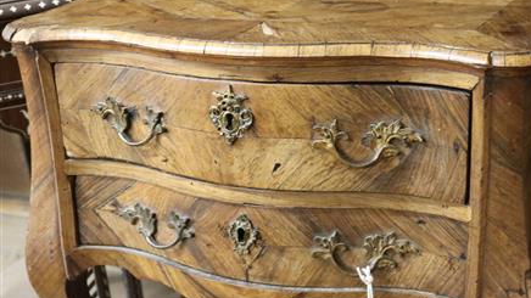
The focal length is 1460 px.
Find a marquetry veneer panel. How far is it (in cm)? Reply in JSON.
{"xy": [274, 133], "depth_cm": 171.7}
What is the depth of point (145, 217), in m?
1.849
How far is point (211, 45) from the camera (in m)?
1.678
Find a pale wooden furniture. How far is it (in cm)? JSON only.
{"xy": [292, 174], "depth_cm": 173.2}
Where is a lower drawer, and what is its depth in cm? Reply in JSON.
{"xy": [275, 237], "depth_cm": 178.1}
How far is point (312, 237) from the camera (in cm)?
177.0
